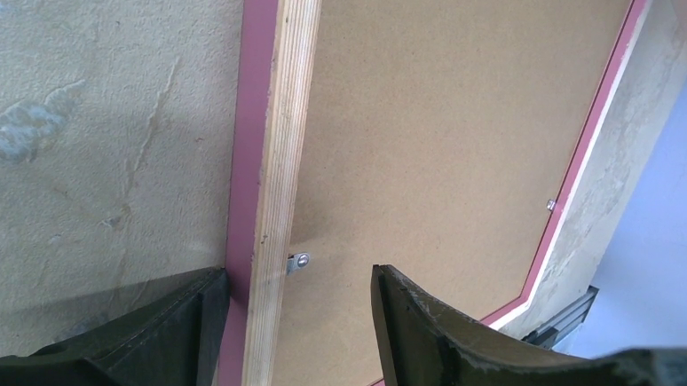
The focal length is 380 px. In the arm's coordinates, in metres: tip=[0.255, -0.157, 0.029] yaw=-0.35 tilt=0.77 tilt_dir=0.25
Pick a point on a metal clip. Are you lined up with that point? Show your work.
Metal clip: pixel (299, 260)
Spot straight below the gripper: (290, 266)
Offset right in the picture ≈ 0.012 m
Offset up in the picture ≈ -0.005 m
Picture right, in the arm's axes = (cos(yaw), sin(yaw)) = (cos(-0.35), sin(-0.35)) = (0.939, -0.343)
Picture up, in the arm's axes = (-sin(yaw), cos(yaw)) = (0.343, 0.939)
Move = offset right × picture right + offset up × picture up = 0.012 × (0.939, -0.343) + (-0.005) × (0.343, 0.939) = (0.010, -0.009) m
New position = tip + move = (0.255, -0.157) + (0.010, -0.009) = (0.265, -0.166) m
Distance to move = √(0.010² + (-0.009)²) = 0.013 m
Lined up (within 0.02 m)? 0.013 < 0.02, so yes
